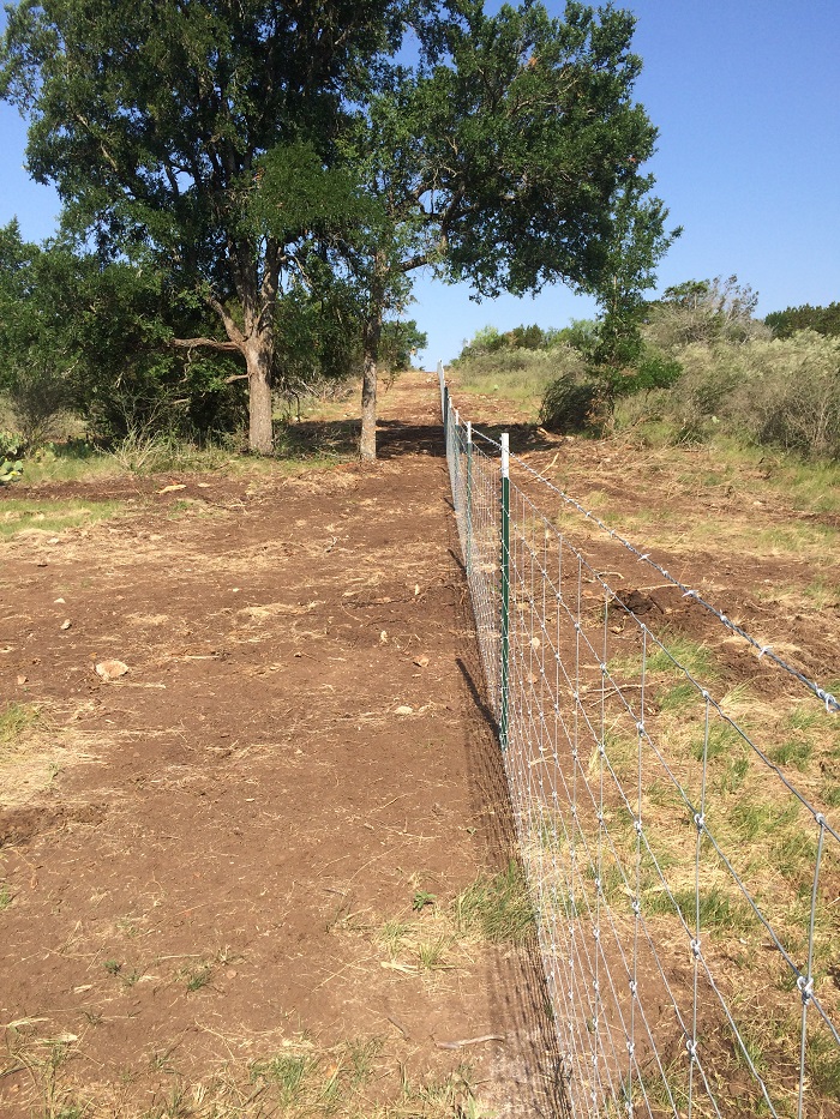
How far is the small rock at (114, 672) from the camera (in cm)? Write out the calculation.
Endpoints: (96, 673), (128, 666)
Real span: about 23.6 cm
Apparent span = sqrt((128 - 96)^2 + (673 - 666)^2) = 33 px
Focal length: about 880 px
Distance = focal length * real span / apparent span = 880 * 23.6 / 33 = 629.3 cm
